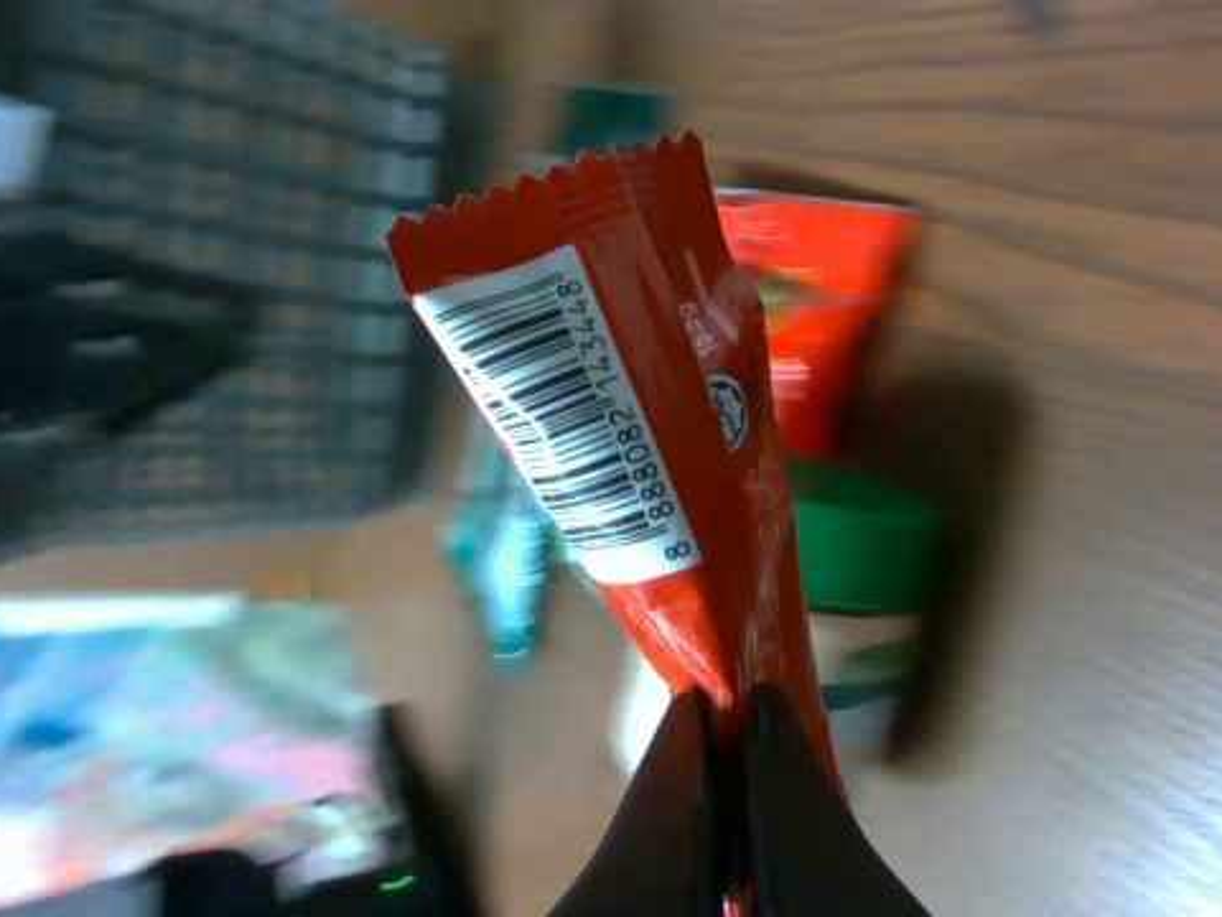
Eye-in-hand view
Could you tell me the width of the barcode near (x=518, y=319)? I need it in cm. That'd be about 1.4 cm.
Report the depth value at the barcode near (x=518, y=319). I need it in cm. The depth is 7.6 cm.
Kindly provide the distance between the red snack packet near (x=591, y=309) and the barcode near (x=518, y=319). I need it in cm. My estimate is 0.7 cm.
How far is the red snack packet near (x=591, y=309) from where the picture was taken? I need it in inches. Somewhere near 3.0 in.
